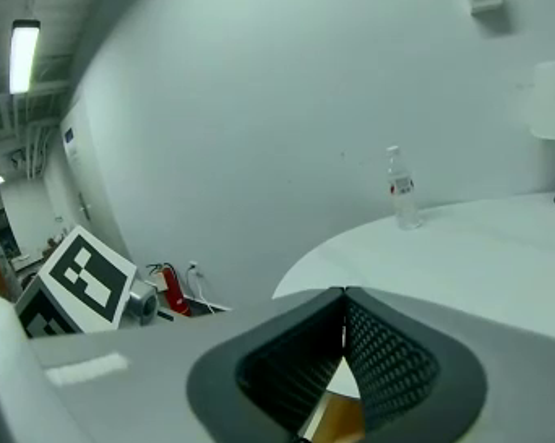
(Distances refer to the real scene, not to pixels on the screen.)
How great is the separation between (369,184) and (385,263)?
1.069ft

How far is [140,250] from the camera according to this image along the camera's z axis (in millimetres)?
2327

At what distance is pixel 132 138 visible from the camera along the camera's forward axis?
1.616 m

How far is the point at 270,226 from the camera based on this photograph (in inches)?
43.98

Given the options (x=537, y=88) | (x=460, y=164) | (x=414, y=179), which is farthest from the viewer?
(x=414, y=179)

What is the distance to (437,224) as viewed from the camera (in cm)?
56.1

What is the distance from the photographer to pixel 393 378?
0.252 ft

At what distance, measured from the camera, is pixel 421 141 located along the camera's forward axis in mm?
597

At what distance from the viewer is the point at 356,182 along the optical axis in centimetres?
78.1

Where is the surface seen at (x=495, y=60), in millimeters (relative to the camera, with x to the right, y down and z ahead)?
(542, -400, 375)

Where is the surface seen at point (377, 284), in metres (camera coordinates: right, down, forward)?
(0.193, 0.134, 0.471)

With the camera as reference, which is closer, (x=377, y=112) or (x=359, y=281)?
(x=359, y=281)

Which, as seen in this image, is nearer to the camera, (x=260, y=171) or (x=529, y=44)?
(x=529, y=44)

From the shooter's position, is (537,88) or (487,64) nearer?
(537,88)

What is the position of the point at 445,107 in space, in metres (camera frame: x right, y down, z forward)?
(0.448, -0.302, 0.513)

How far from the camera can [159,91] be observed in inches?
48.58

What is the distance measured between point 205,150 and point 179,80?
376 millimetres

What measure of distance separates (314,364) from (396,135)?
2.300 ft

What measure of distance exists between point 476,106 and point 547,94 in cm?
20.7

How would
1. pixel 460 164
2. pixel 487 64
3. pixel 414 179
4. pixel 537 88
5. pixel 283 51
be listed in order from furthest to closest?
pixel 283 51
pixel 414 179
pixel 460 164
pixel 487 64
pixel 537 88

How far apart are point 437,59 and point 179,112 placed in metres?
1.181

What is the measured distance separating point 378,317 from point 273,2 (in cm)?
97.8

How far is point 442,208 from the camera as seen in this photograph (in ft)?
2.048
